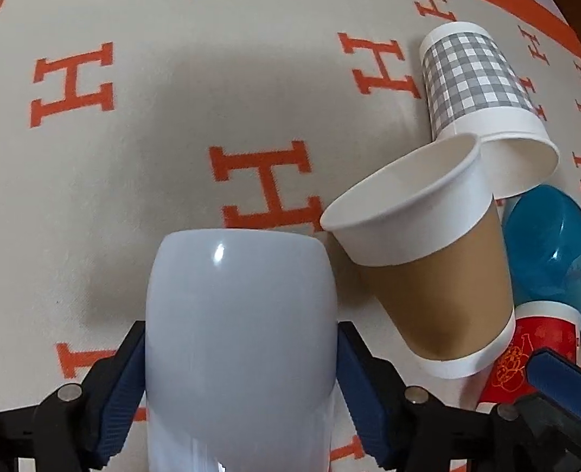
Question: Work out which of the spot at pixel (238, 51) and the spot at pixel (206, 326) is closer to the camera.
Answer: That would be the spot at pixel (206, 326).

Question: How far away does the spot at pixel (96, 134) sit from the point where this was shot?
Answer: Maybe 130mm.

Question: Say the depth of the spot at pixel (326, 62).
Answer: Roughly 168mm.

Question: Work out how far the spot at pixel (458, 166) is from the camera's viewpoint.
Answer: Looks like 91mm.

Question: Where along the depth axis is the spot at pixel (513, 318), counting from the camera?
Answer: 118mm or so.

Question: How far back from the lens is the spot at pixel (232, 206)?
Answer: Somewhere near 143mm.

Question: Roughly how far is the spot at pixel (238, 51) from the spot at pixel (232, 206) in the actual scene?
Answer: It comes to 85mm.

